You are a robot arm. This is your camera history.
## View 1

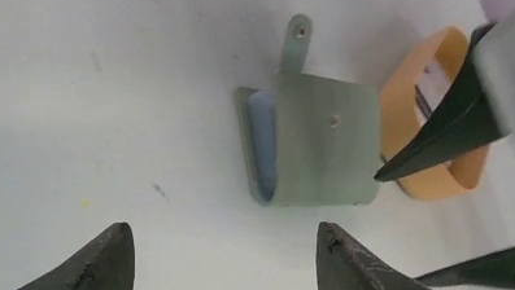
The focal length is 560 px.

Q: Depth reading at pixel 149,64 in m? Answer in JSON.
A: {"estimate_m": 0.298}
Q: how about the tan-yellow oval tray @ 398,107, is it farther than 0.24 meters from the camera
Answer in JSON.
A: {"estimate": true}
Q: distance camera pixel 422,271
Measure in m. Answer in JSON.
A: {"estimate_m": 0.428}
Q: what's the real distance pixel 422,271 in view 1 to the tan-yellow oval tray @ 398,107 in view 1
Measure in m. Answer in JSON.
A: {"estimate_m": 0.127}
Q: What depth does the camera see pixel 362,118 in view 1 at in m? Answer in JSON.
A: {"estimate_m": 0.368}
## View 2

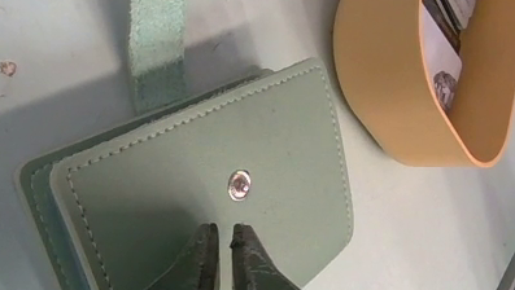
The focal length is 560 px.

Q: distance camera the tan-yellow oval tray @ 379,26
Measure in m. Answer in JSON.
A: {"estimate_m": 0.218}
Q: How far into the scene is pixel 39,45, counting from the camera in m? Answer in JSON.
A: {"estimate_m": 0.143}
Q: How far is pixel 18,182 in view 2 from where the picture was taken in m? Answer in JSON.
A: {"estimate_m": 0.135}
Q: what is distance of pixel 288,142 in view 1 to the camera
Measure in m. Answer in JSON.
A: {"estimate_m": 0.322}
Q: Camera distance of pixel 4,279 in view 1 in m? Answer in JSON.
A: {"estimate_m": 0.206}
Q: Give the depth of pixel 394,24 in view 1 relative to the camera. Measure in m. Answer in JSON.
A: {"estimate_m": 0.542}
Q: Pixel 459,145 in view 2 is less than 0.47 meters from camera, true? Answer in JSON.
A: {"estimate": true}
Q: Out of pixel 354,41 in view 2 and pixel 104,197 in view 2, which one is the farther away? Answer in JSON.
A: {"estimate": "pixel 354,41 in view 2"}
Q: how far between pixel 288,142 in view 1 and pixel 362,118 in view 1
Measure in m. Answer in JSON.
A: {"estimate_m": 0.070}
